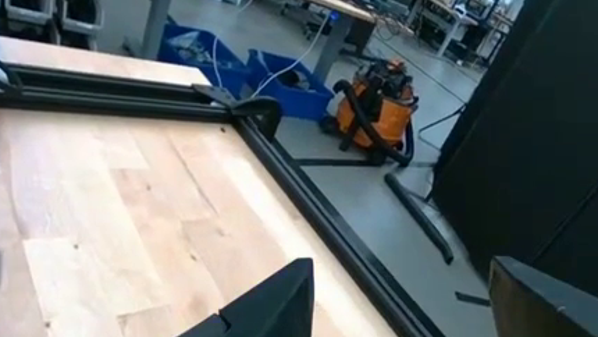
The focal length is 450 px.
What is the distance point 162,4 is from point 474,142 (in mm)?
1849

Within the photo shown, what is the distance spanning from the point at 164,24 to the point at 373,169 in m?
1.442

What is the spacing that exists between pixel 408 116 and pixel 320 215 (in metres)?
2.343

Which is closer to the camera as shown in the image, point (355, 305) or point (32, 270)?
point (32, 270)

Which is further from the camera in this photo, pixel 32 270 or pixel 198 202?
pixel 198 202

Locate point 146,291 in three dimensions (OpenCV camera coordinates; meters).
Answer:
(-0.130, 0.107, 0.402)

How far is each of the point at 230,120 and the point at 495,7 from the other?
16.276ft

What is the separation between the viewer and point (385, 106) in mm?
2689

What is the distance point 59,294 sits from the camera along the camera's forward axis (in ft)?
1.219

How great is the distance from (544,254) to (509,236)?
0.730ft

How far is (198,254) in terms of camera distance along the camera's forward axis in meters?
0.462

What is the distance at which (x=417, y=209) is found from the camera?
2489mm

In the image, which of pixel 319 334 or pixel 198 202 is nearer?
pixel 319 334

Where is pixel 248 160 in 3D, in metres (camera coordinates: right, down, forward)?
(-0.069, -0.009, 0.647)

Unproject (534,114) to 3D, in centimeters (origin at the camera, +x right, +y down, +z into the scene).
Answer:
(117.6, -26.9, 212.7)

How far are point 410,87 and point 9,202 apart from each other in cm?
255.0

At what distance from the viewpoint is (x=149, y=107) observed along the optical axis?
63.7 centimetres

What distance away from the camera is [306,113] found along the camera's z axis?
298.1 centimetres

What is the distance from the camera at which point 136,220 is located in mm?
471

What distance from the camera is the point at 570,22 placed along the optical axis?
6.715 ft

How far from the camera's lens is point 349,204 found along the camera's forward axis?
7.615 feet

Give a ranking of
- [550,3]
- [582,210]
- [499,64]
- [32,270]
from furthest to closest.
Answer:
[499,64] → [550,3] → [582,210] → [32,270]

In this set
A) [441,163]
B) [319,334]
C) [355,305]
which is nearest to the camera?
[319,334]
